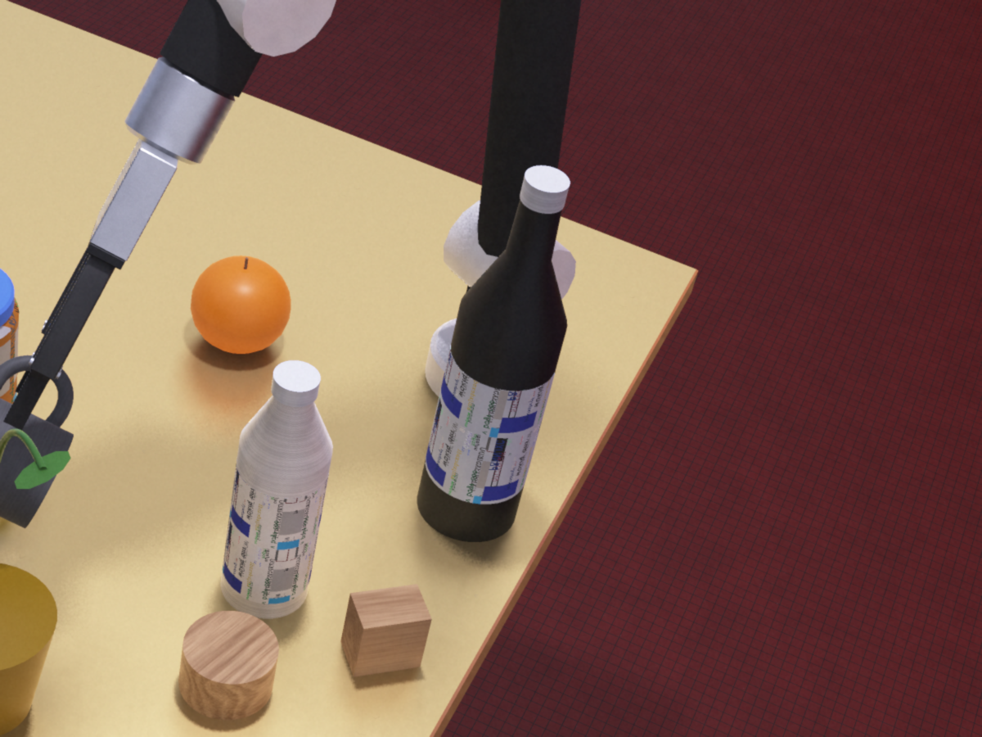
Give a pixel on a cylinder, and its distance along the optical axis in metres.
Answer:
(227, 665), 1.177 metres

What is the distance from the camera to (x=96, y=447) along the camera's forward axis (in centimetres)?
135.6

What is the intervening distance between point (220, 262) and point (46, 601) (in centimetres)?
38.9

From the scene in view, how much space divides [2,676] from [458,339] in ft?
1.24

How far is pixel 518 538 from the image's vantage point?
136.6 centimetres

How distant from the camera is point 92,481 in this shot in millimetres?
1330

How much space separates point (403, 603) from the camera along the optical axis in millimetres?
1228

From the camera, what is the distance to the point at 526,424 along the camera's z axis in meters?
1.29

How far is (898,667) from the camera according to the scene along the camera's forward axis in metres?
2.46

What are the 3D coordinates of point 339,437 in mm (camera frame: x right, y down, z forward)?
(-117, 53, 1413)

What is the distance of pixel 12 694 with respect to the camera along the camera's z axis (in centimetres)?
111.6

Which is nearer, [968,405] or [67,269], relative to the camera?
[67,269]

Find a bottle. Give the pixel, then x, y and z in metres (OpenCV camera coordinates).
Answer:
[498, 376], at (0.005, 0.005, 1.251)

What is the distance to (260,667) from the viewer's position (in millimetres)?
1180

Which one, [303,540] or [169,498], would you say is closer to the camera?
[303,540]

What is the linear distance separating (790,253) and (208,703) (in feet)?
7.06

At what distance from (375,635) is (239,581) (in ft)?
0.34

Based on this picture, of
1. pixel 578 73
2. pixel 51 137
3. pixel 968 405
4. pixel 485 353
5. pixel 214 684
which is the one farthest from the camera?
pixel 578 73

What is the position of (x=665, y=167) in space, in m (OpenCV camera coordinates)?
(0.315, -0.363, 3.307)
